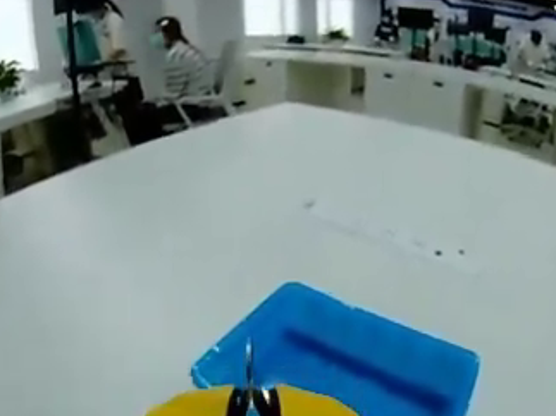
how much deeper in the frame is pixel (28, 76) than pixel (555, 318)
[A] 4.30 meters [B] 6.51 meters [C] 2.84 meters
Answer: C
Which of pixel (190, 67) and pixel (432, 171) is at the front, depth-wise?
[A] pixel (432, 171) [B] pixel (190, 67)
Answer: A
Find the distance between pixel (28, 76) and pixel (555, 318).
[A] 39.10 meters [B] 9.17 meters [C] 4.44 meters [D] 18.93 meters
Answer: C
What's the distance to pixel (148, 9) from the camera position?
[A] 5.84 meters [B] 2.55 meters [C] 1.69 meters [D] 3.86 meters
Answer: D
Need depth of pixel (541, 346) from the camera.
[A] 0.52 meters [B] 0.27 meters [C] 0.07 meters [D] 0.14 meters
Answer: B
